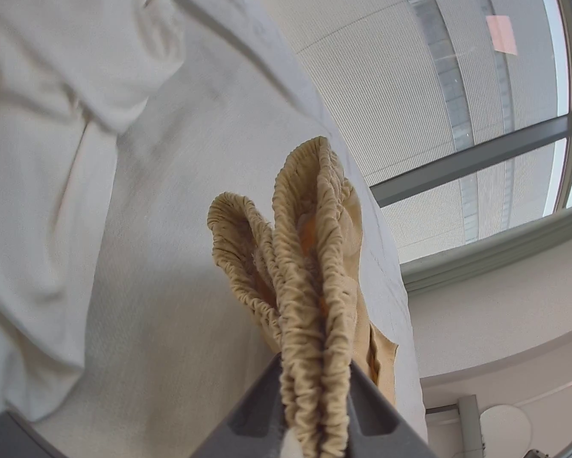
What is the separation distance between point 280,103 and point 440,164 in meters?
1.25

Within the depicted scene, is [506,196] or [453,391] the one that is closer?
[506,196]

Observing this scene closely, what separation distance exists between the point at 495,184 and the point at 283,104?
156.6 centimetres

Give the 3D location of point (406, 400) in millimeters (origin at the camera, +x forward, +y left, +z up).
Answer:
(450, -320, -468)

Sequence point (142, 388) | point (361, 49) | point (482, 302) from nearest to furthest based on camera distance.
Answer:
point (142, 388) < point (361, 49) < point (482, 302)

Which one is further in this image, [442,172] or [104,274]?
[442,172]

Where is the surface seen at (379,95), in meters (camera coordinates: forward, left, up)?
(0.974, -0.465, 0.693)

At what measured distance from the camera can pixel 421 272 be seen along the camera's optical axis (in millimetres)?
1589

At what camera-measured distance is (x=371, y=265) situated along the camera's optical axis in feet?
1.85

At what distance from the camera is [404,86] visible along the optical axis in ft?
3.02

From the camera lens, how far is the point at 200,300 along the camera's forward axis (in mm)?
137

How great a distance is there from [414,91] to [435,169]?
0.50 metres

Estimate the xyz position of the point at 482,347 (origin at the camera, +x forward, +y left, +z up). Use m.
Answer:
(1.206, -1.551, -0.945)

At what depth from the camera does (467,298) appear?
1481mm

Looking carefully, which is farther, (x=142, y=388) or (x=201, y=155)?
(x=201, y=155)

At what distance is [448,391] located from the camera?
1.50 meters

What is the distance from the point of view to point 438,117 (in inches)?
38.95

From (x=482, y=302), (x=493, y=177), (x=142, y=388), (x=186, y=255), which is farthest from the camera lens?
(x=482, y=302)

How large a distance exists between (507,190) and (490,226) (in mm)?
336

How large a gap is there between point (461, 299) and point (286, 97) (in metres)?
2.06

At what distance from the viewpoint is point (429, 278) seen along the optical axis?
1621 millimetres

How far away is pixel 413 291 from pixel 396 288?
1.18 meters

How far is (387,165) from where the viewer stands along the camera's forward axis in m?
1.24
